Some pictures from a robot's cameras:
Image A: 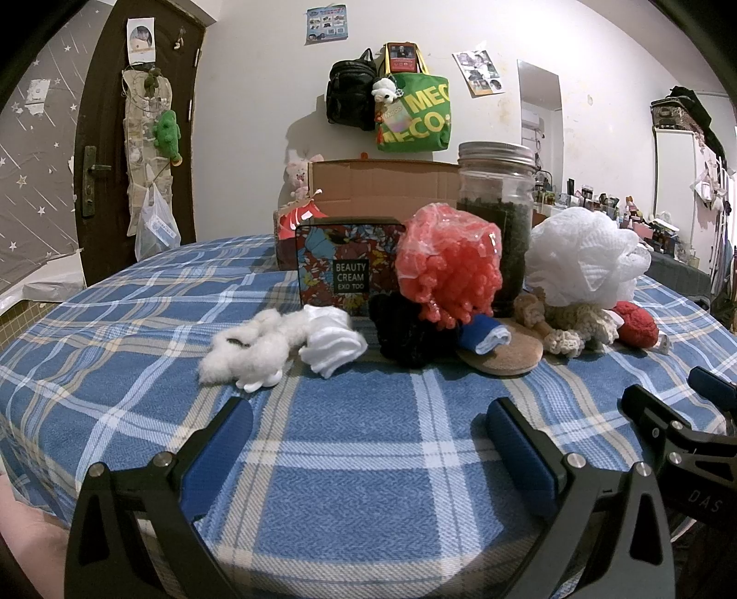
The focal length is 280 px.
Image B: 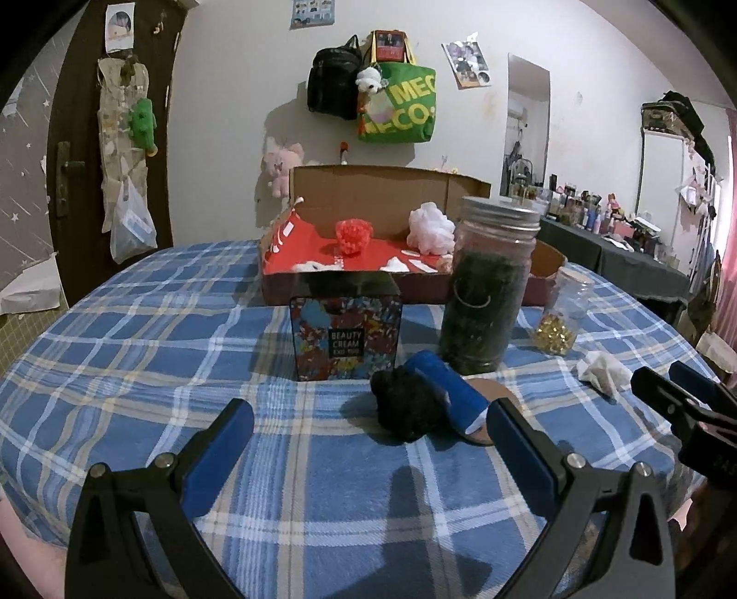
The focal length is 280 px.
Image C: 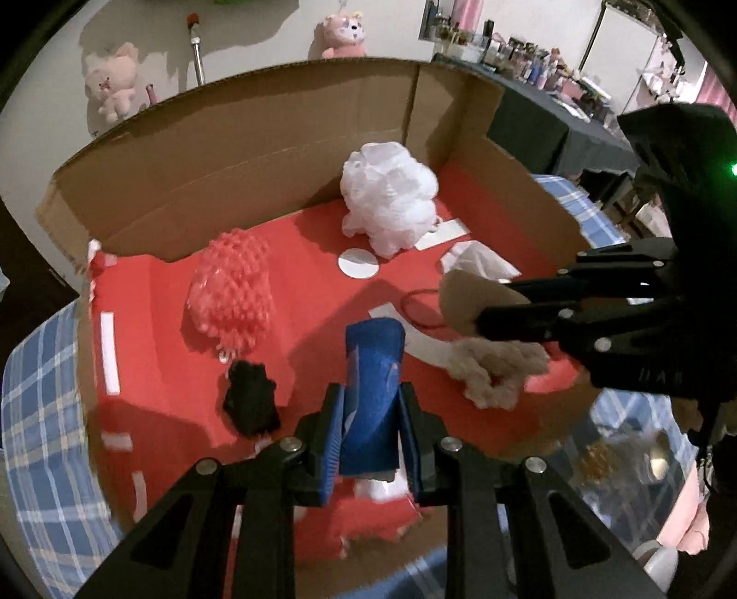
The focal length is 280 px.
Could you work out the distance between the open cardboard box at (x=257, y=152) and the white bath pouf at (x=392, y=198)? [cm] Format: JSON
{"answer_cm": 10.5}

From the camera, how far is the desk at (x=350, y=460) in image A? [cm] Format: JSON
{"answer_cm": 9.2}

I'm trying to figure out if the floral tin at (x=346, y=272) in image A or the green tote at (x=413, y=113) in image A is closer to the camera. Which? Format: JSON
{"answer": "floral tin"}

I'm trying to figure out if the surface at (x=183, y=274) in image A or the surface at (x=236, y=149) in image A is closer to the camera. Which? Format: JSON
{"answer": "surface at (x=183, y=274) in image A"}

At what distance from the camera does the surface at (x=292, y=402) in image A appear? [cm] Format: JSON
{"answer_cm": 11.8}

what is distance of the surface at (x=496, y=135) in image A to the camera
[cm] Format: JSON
{"answer_cm": 110.3}

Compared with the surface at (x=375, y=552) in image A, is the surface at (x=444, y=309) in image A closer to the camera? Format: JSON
{"answer": false}

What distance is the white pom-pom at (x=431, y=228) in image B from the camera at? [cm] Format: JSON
{"answer_cm": 43.1}

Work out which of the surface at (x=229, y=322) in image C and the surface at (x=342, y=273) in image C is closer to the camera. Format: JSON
{"answer": "surface at (x=229, y=322) in image C"}

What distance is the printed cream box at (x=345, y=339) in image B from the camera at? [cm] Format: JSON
{"answer_cm": 17.8}

